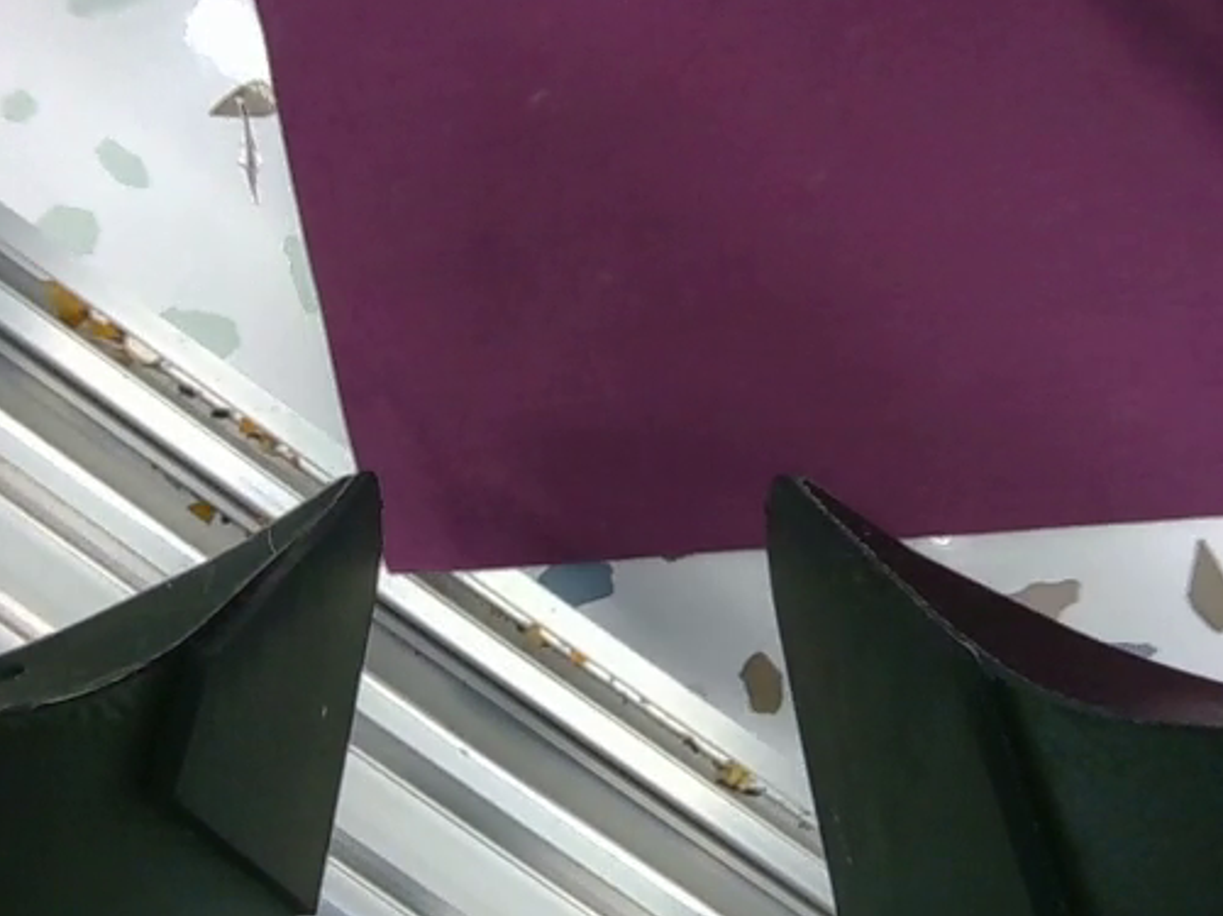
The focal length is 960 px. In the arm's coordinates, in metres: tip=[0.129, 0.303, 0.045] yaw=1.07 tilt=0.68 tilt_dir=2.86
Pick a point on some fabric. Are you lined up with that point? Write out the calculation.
Fabric: pixel (748, 135)
Spot straight below the gripper: (605, 439)
Offset right in the picture ≈ 0.024 m
Offset up in the picture ≈ 0.056 m
Picture right, in the arm's axes = (cos(yaw), sin(yaw)) = (cos(1.07), sin(1.07)) = (0.480, 0.877)
Picture up, in the arm's axes = (-sin(yaw), cos(yaw)) = (-0.877, 0.480)
Move = offset right × picture right + offset up × picture up = 0.024 × (0.480, 0.877) + 0.056 × (-0.877, 0.480) = (-0.038, 0.048) m
New position = tip + move = (0.129, 0.303) + (-0.038, 0.048) = (0.091, 0.351) m
Distance to move = √((-0.038)² + 0.048²) = 0.061 m
Lined up (within 0.02 m)? 0.061 ≥ 0.02, so no
